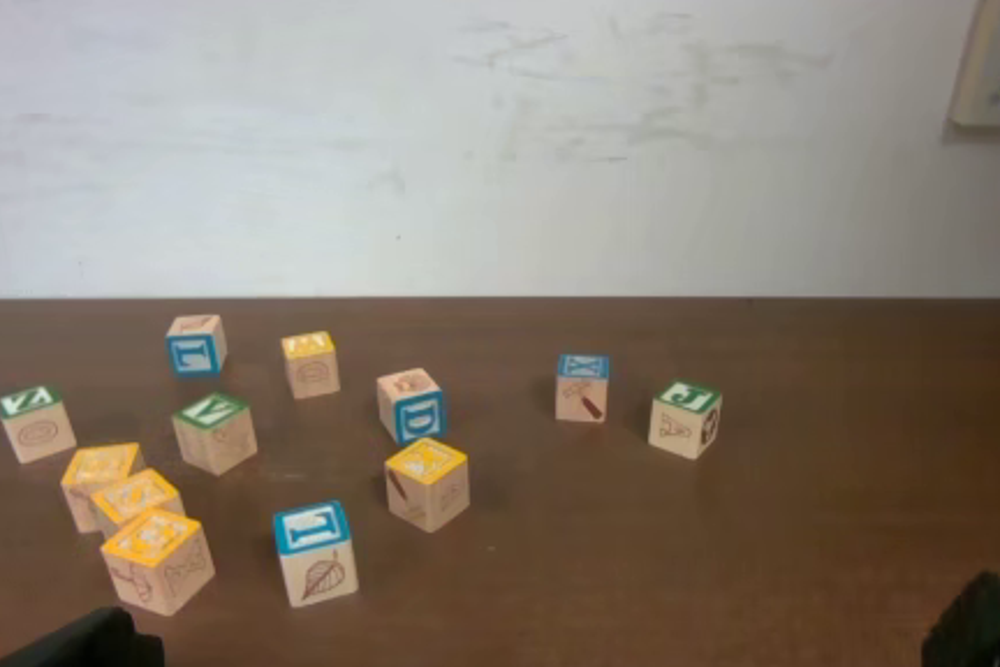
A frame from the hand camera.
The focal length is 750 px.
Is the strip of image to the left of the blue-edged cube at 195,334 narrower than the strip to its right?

yes

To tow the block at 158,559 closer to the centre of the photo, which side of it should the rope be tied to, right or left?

right

